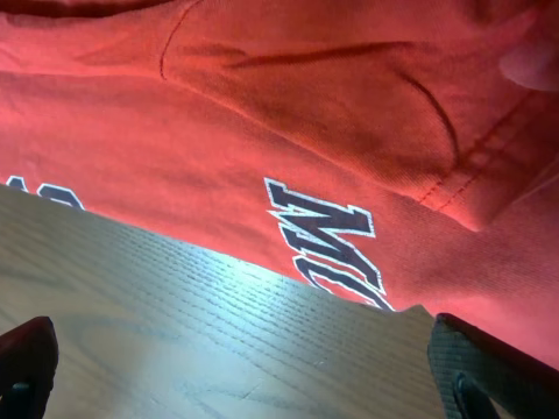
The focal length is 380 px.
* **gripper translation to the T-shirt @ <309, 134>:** Right 2.5 cm, up 3.9 cm, forward 6.3 cm
